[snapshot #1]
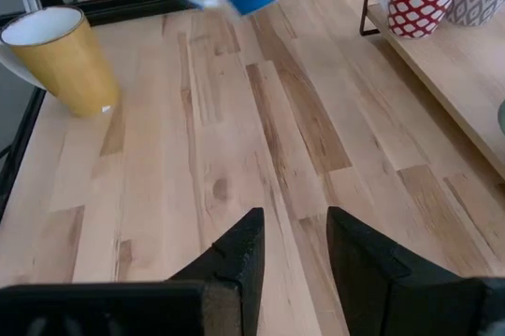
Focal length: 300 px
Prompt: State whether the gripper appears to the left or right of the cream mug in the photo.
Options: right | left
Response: right

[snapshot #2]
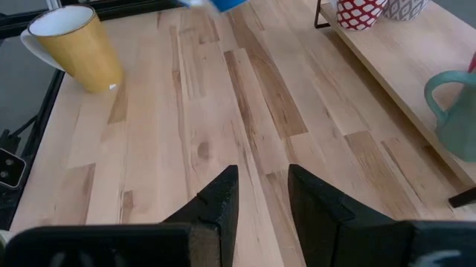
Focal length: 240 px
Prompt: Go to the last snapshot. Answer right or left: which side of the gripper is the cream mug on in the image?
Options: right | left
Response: left

